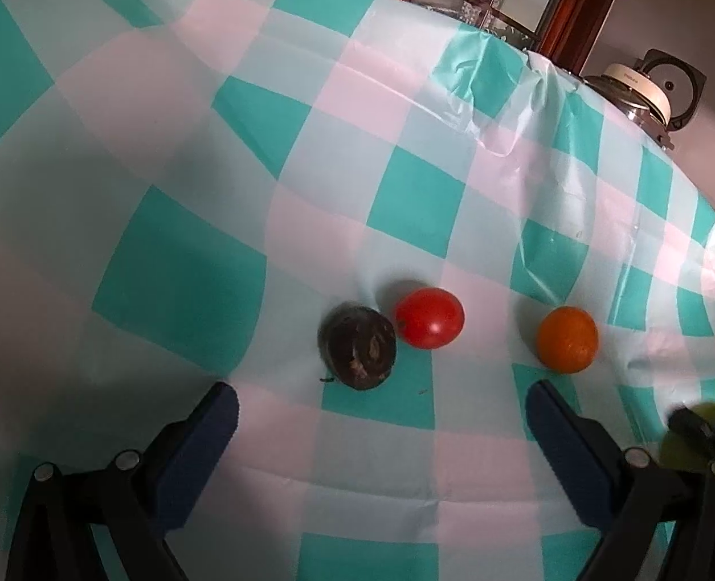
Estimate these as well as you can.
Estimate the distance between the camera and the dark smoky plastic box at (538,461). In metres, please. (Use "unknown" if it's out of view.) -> unknown
Is pixel (362,104) less than 0.4 m out from the lens? Reply YES or NO. -> YES
Estimate depth: pixel (197,95). In metres, please. -> 0.130 m
quick check: the orange or pixel (377,348) closer to cam? (Use "unknown" if it's out of view.) -> pixel (377,348)
